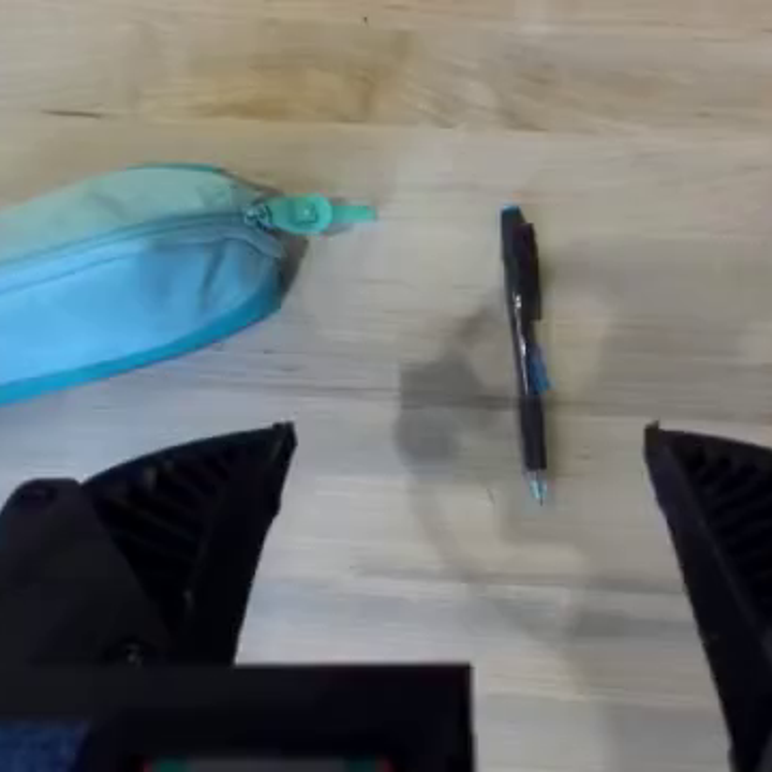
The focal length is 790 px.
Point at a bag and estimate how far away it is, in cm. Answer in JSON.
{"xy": [48, 290], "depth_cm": 31.4}
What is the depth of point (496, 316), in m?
0.39
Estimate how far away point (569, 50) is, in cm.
37.9
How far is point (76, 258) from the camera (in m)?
0.31
